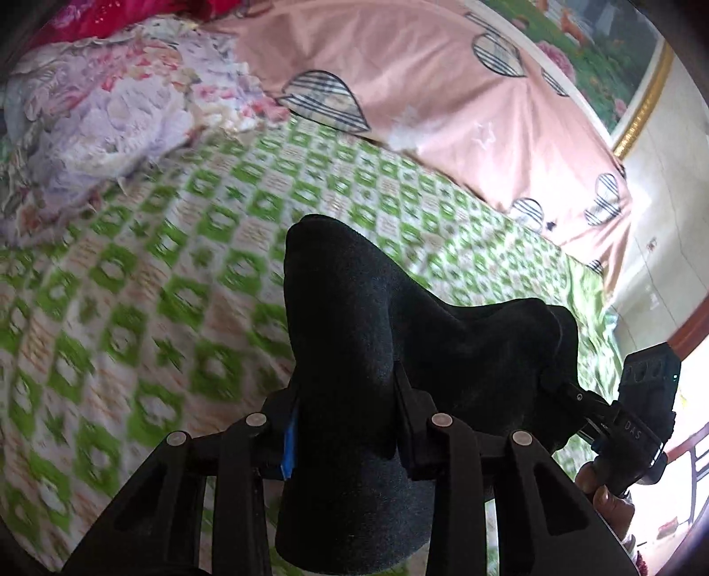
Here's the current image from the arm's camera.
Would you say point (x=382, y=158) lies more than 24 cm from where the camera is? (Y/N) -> Y
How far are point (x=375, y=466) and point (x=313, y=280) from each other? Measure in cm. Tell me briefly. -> ~8.2 cm
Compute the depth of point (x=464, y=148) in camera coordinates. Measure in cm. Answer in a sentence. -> Point (x=464, y=148) sits about 45.4 cm away.
